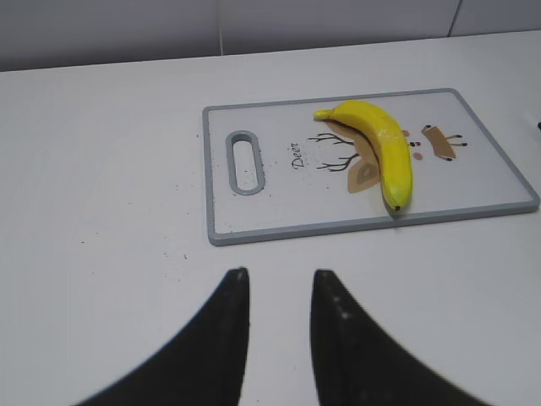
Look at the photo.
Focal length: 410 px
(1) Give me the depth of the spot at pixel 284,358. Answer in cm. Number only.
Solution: 34.6
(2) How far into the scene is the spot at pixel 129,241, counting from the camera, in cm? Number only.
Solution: 42.1
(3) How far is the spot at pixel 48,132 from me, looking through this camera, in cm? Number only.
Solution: 53.3
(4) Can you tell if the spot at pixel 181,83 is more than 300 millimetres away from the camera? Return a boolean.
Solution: true
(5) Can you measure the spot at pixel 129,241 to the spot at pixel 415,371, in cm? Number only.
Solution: 38.8
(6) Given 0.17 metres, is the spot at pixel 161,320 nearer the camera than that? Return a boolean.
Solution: false
